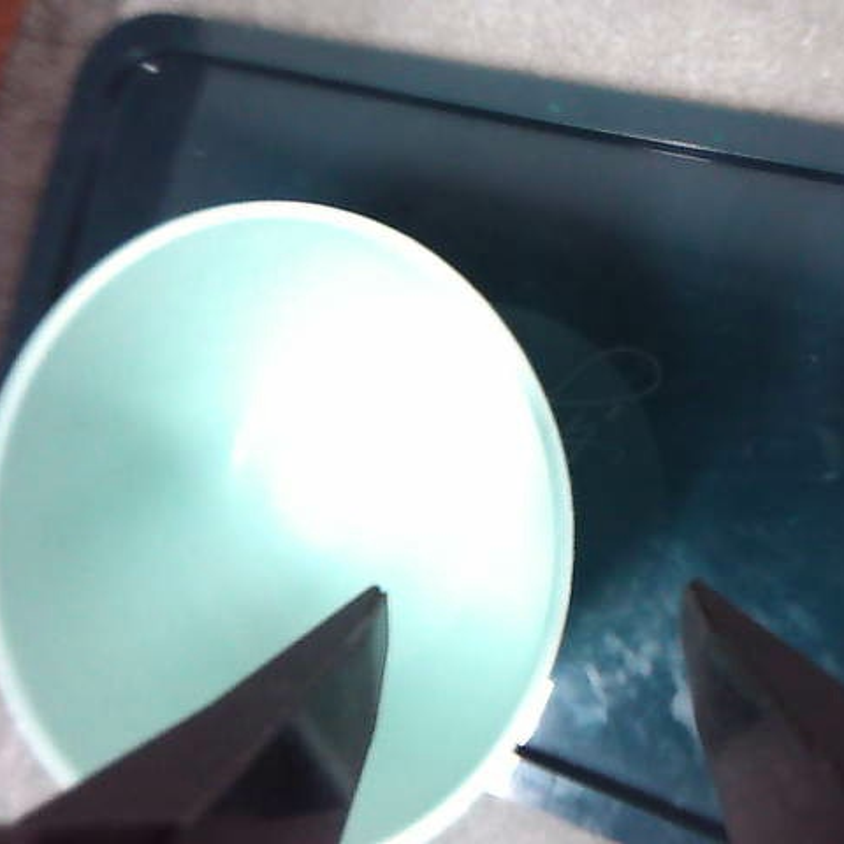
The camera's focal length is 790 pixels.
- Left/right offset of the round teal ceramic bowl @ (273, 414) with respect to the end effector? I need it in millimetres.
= 64 left
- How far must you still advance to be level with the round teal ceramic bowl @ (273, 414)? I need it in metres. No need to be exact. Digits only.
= 0.08
